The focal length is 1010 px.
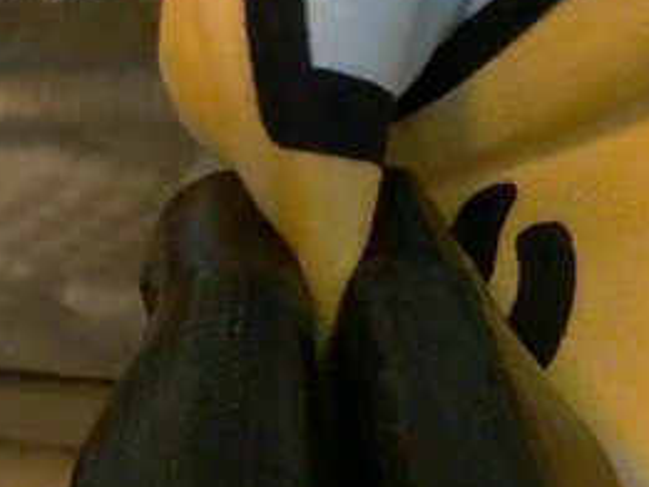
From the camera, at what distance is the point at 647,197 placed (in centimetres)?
9.9

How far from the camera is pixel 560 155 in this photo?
0.337ft

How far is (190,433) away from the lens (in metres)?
0.062

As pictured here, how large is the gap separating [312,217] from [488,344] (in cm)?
1.6

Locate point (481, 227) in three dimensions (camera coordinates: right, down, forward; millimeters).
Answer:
(16, -2, 105)

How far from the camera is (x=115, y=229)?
24.0 cm

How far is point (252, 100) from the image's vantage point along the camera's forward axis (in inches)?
2.98

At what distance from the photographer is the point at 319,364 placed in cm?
7.5

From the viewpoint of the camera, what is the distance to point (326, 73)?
0.075 metres

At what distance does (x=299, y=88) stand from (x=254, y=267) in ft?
0.046

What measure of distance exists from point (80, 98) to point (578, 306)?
0.393ft

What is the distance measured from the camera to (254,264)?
0.071 meters

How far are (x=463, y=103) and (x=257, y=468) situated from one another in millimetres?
49

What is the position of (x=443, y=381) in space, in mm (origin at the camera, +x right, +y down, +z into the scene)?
(8, 9, 69)

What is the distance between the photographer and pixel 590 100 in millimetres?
98

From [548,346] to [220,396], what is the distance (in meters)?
0.043

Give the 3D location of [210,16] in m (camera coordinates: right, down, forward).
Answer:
(-0.009, -0.018, 0.077)
